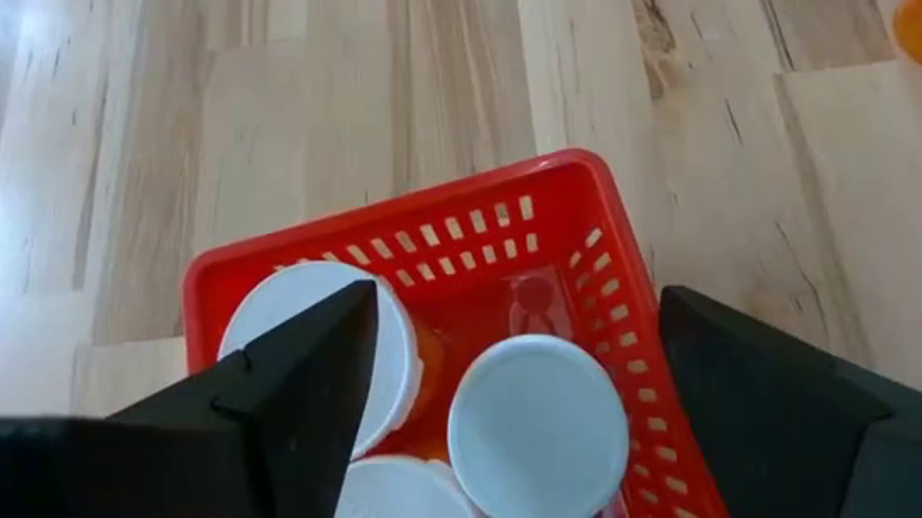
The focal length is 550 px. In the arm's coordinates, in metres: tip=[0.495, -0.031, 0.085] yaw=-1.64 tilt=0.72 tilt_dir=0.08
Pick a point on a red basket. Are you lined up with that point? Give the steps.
Red basket: pixel (528, 219)
Going straight down, the gripper lands at: (529, 319)
Error right in the picture ≈ -0.001 m
Error up in the picture ≈ 0.032 m
Picture right, in the arm's axes = (cos(yaw), sin(yaw)) = (cos(-1.64), sin(-1.64)) = (-0.069, -0.998)
Picture up, in the arm's axes = (-sin(yaw), cos(yaw)) = (0.998, -0.069)
Move = error right * picture right + error up * picture up = -0.001 * (-0.069, -0.998) + 0.032 * (0.998, -0.069) = (0.032, -0.001) m
Goal = tip + move = (0.495, -0.031) + (0.032, -0.001) = (0.527, -0.032) m
Length of the move = sqrt(0.032^2 + (-0.001)^2) = 0.032 m
Lined up (within 0.02 m)? 0.032 >= 0.02, so no
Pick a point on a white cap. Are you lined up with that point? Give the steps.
White cap: pixel (535, 422)
Going straight down, the gripper lands at: (529, 319)
Error right in the picture ≈ 0.000 m
Error up in the picture ≈ -0.020 m
Picture right, in the arm's axes = (cos(yaw), sin(yaw)) = (cos(-1.64), sin(-1.64)) = (-0.069, -0.998)
Picture up, in the arm's axes = (-sin(yaw), cos(yaw)) = (0.998, -0.069)
Move = error right * picture right + error up * picture up = 0.000 * (-0.069, -0.998) + (-0.020) * (0.998, -0.069) = (-0.020, 0.001) m
Goal = tip + move = (0.495, -0.031) + (-0.020, 0.001) = (0.475, -0.030) m
Length of the move = sqrt((-0.020)^2 + 0.001^2) = 0.02002 m
Lined up (within 0.02 m)? 0.02002 >= 0.02, so no
